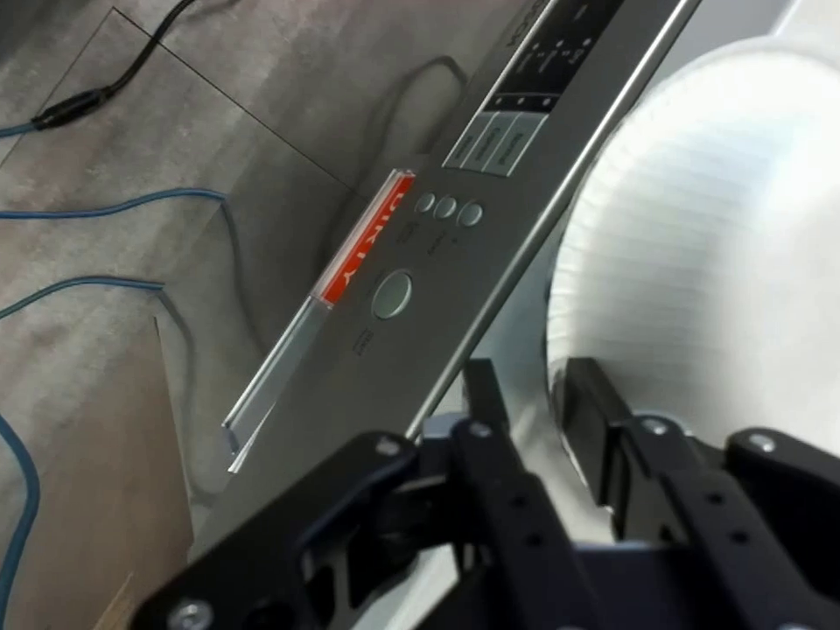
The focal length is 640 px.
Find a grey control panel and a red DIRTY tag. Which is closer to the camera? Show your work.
Grey control panel: pixel (451, 262), depth ≈ 24.2 cm
Red DIRTY tag: pixel (365, 241), depth ≈ 31.4 cm
Depths: 24.2 < 31.4
Answer: grey control panel
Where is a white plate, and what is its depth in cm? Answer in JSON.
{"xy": [747, 262], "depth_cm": 15.6}
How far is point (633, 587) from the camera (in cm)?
8.8
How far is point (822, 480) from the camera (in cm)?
10.8
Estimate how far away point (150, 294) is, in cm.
93.4
